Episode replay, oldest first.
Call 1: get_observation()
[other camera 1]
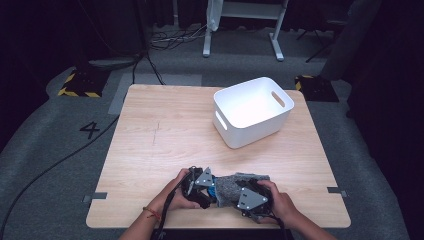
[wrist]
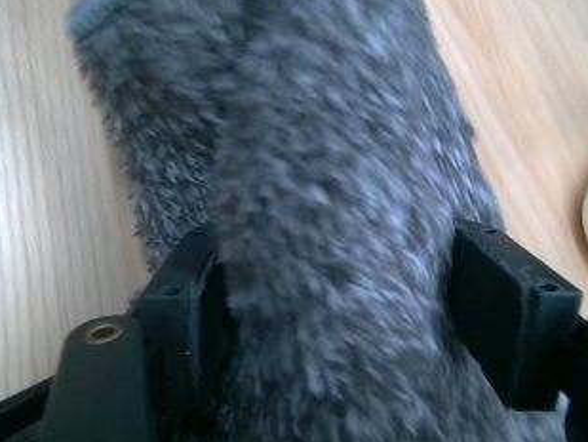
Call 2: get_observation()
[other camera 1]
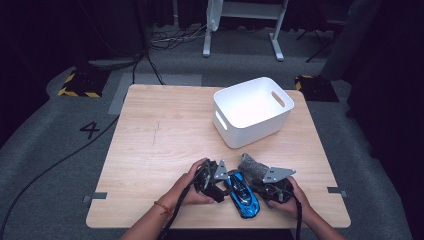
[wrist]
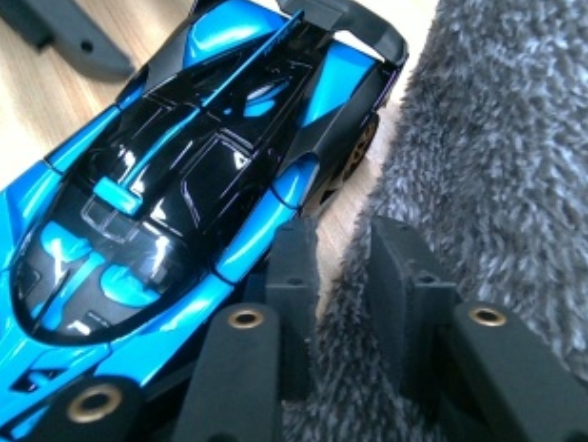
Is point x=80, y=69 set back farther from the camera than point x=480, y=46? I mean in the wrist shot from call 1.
No

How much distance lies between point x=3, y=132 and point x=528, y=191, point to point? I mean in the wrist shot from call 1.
Around 21 cm

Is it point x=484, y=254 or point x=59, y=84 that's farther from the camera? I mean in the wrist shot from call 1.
Point x=59, y=84

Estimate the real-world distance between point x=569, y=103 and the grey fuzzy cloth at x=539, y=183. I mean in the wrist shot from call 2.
Around 2 cm

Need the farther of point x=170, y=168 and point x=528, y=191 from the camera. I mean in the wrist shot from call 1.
Point x=528, y=191

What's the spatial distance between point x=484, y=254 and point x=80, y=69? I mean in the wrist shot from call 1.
Around 11 cm

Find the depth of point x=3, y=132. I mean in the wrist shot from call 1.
Around 10 cm

